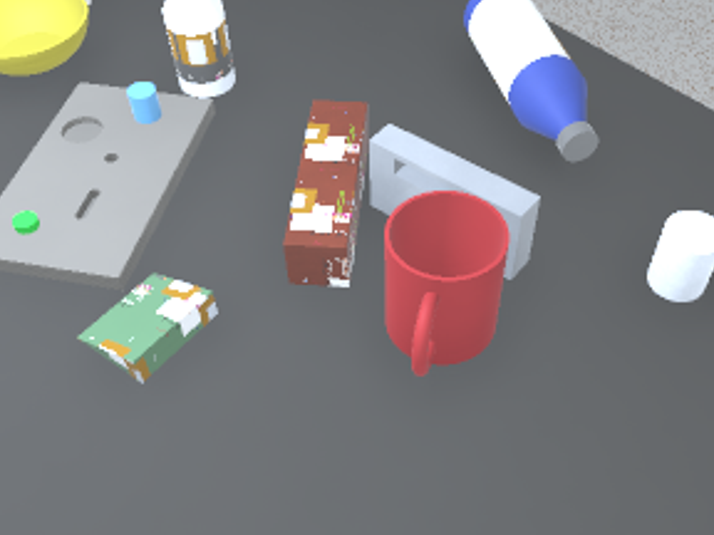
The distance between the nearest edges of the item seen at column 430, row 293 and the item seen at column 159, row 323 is 5 inches.
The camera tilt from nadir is 42 deg.
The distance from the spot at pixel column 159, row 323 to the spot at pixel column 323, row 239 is 5 inches.
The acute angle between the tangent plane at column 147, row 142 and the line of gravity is 90 deg.
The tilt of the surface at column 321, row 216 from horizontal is 0 deg.
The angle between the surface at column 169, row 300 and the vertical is 69 deg.
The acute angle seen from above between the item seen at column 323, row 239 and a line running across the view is 84 deg.
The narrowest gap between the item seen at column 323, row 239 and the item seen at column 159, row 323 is 2 inches.
